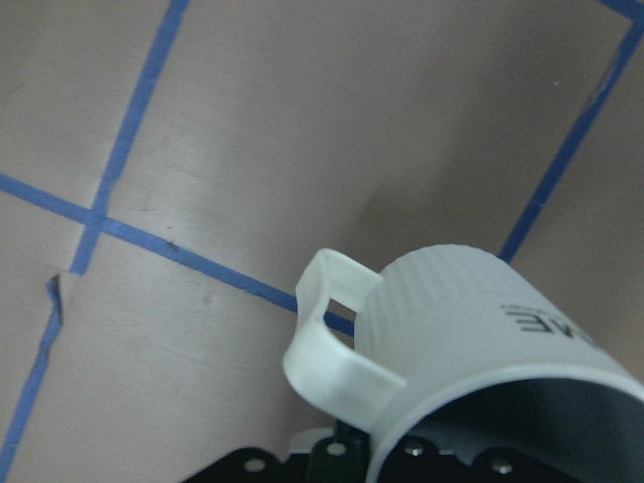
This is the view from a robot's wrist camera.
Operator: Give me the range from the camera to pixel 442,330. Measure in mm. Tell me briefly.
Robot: Depth: 130 mm.
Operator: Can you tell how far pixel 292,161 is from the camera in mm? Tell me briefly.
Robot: Close to 279 mm.
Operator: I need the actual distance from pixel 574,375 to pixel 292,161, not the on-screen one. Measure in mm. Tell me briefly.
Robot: About 203 mm, straight-line.
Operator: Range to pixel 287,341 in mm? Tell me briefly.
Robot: About 306 mm.
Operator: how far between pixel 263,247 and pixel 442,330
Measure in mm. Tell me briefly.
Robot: Straight line: 177 mm.
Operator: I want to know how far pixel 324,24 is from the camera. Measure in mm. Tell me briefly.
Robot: Looks like 262 mm.
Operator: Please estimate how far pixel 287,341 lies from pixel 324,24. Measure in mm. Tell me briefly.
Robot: Just about 194 mm.
